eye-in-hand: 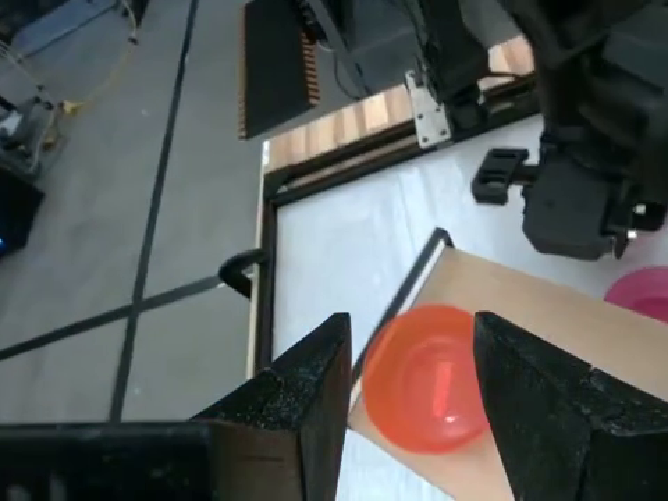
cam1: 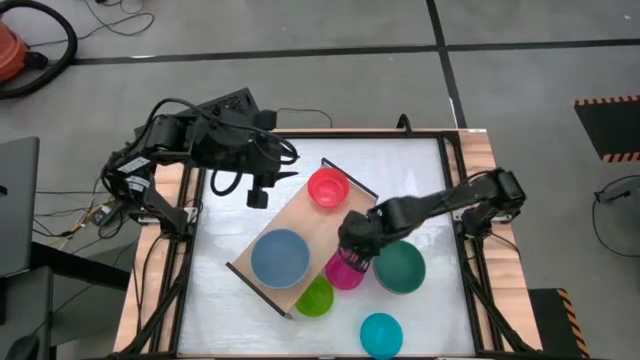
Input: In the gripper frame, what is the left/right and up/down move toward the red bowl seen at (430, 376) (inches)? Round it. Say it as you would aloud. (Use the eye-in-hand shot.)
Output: two inches to the right, then seven inches down
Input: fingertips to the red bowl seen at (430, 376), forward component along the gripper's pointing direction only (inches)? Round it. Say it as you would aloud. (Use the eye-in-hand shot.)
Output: nine inches
